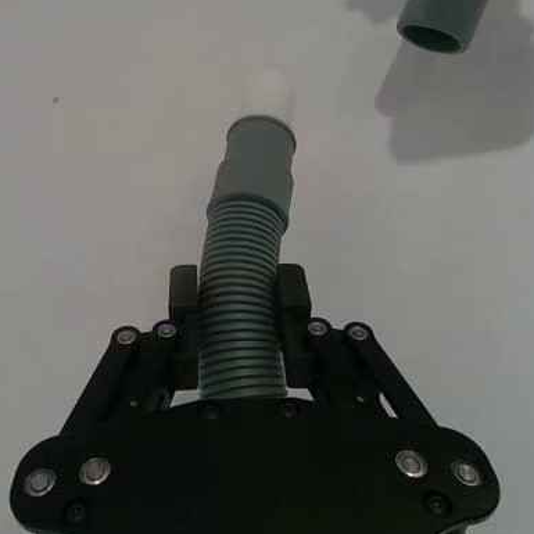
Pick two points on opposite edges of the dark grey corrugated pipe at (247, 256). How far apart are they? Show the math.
Physical span ≈ 2.2 cm
Opposite edges: (202, 255), (278, 257)
Span in pixels = √((278 − 202)² + (257 − 255)²) = 76 px
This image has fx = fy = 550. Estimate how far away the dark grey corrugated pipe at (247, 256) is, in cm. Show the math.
Distance from the camera = focal length × physical span / span in pixels = 550 × 2.2 / 76 = 15.9 cm
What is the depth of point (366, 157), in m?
0.25
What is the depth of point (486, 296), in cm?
20.1
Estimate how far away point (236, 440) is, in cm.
10.0
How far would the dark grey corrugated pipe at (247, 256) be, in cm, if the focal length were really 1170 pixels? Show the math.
Distance from the camera = focal length × physical span / span in pixels = 1170 × 2.2 / 76 = 33.9 cm
